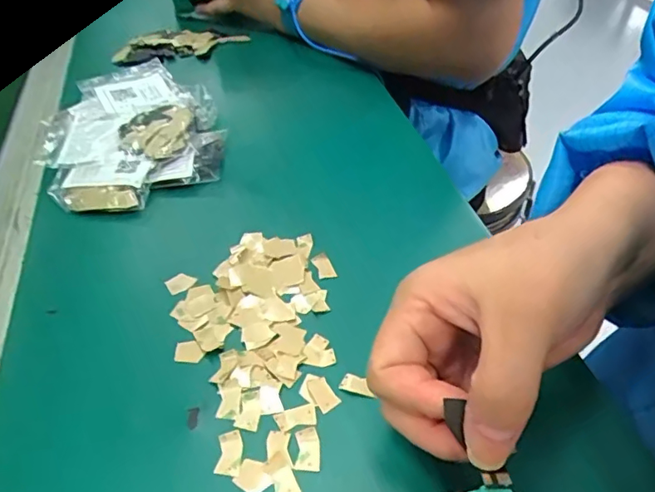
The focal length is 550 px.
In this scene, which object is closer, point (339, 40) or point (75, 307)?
point (75, 307)

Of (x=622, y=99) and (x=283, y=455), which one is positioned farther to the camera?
(x=622, y=99)

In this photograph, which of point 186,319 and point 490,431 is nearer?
point 490,431

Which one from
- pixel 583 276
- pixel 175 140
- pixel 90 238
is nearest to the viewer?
pixel 583 276

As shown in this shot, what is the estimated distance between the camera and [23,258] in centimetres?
35.2

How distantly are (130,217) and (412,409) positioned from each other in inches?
9.74

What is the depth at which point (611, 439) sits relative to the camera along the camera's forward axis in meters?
0.282

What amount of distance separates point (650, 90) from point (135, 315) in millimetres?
340

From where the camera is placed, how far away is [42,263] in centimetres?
35.4

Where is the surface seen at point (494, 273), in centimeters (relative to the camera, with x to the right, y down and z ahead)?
(6.7, 1.1, 22.0)

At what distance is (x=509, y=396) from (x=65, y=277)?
0.915 ft

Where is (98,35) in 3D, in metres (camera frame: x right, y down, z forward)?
(-0.292, -0.268, 0.696)

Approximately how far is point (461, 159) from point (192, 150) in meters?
0.365

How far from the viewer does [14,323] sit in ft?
1.022

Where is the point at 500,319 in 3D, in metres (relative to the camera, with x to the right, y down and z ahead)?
(0.065, 0.028, 0.205)

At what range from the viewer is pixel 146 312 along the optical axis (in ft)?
1.080

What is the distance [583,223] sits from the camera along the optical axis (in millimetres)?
235

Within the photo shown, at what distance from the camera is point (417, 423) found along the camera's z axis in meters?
0.222

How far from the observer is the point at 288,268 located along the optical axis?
0.343 meters

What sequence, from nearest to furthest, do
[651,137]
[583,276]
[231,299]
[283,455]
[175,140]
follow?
[583,276], [283,455], [651,137], [231,299], [175,140]

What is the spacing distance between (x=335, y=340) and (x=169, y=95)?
0.283m

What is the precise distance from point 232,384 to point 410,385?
10.1 cm

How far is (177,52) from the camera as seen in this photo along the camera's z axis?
22.35 inches
